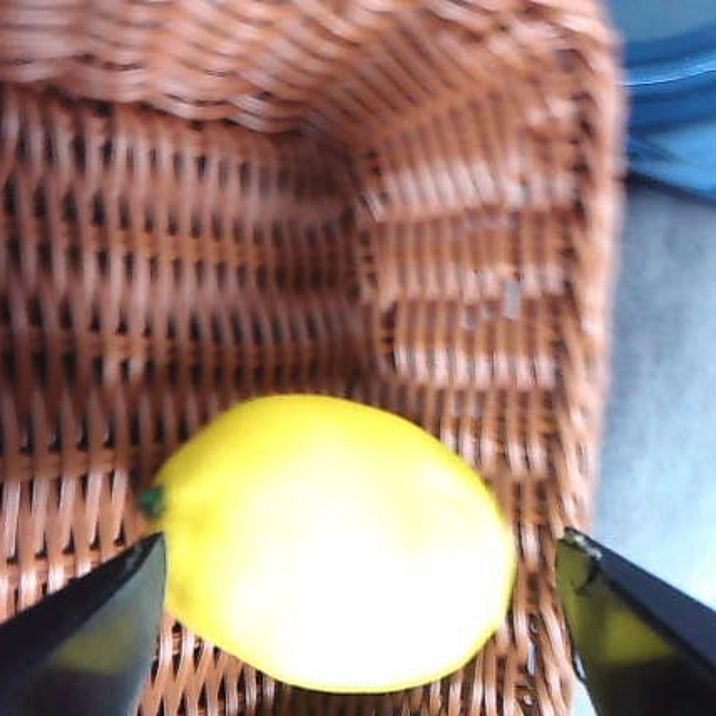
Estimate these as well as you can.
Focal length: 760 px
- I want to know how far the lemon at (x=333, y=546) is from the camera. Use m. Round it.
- 0.13 m
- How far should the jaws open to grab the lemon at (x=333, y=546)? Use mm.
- 73 mm
